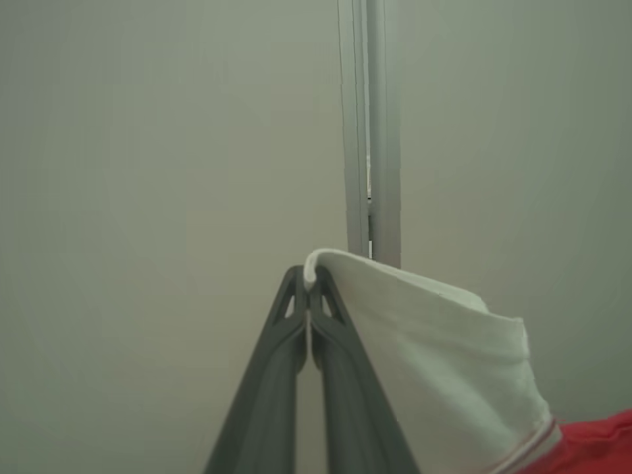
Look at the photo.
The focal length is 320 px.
<question>Measure the metal post located at column 386, row 131 to the pale wall located at column 89, row 198, straight line. (in centimeters) A rough figure will do.</question>
<answer>36 centimetres.</answer>
<question>Is the metal post located at column 386, row 131 further back in the scene than the pale wall located at column 89, row 198?</question>
<answer>Yes.</answer>
<question>For this image, determine the depth of pixel column 582, row 64. (in centimeters) A rough figure will do.</question>
<answer>49 centimetres.</answer>
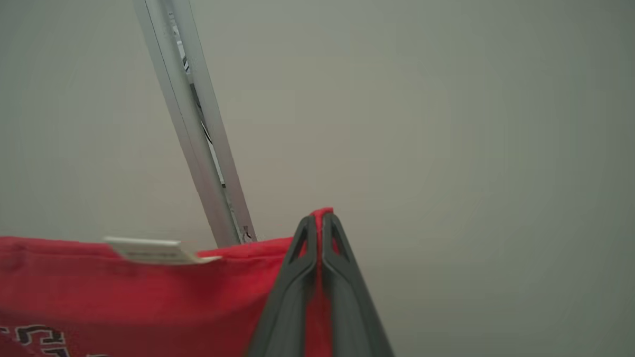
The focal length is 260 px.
<question>Measure pixel column 364, row 162 to pixel column 399, row 211, straight line. (in centimeters) A rough figure will do.</question>
<answer>9 centimetres.</answer>
<question>For this image, determine the depth of pixel column 364, row 162. (in centimeters) A rough figure will do.</question>
<answer>36 centimetres.</answer>
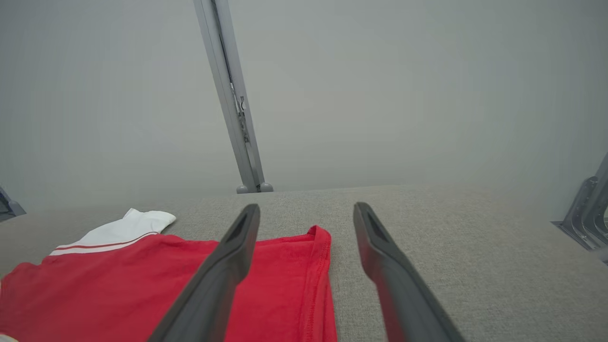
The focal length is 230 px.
<question>Measure pixel column 99, row 273 to the hem located at column 318, row 265, straight line. (in centimeters) A rough figure will do.</question>
<answer>26 centimetres.</answer>
<question>For this image, determine the depth of the hem located at column 318, row 265. (in centimeters) A rough figure will do.</question>
<answer>25 centimetres.</answer>
